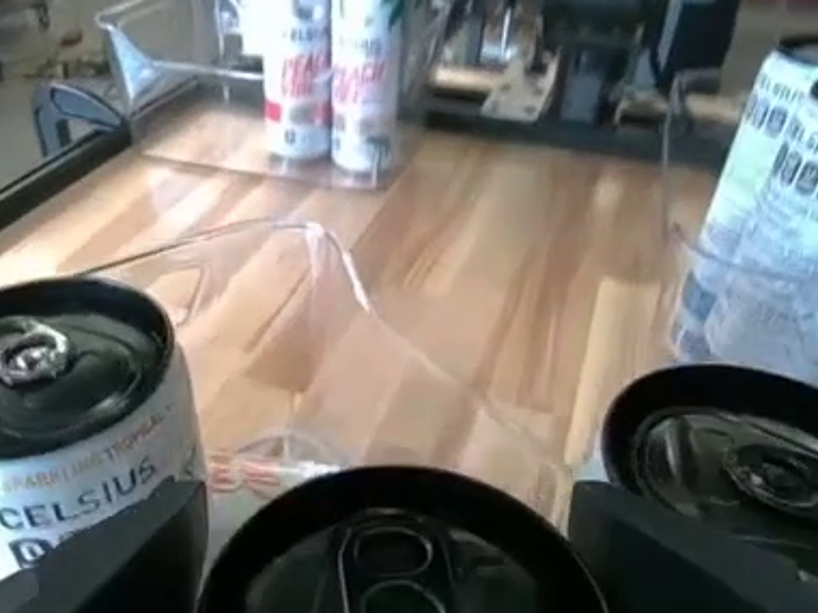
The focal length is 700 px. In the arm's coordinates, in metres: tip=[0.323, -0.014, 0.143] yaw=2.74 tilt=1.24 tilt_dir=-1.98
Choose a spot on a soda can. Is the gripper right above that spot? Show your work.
Soda can: at (384, 592)
Where the gripper would land: (399, 532)
Error right in the image ≈ -0.003 m
Error up in the image ≈ -0.010 m
Image right, in the arm's axes = (cos(yaw), sin(yaw)) = (cos(2.74), sin(2.74)) = (-0.920, 0.391)
Image up, in the arm's axes = (-sin(yaw), cos(yaw)) = (-0.391, -0.920)
Move = error right * image right + error up * image up = -0.003 * (-0.920, 0.391) + (-0.010) * (-0.391, -0.920) = (0.007, 0.008) m
New position = tip + move = (0.323, -0.014) + (0.007, 0.008) = (0.330, -0.006) m
Length of the move = sqrt(0.007^2 + 0.008^2) = 0.011 m
Lined up (within 0.02 m)? 0.011 < 0.02, so yes
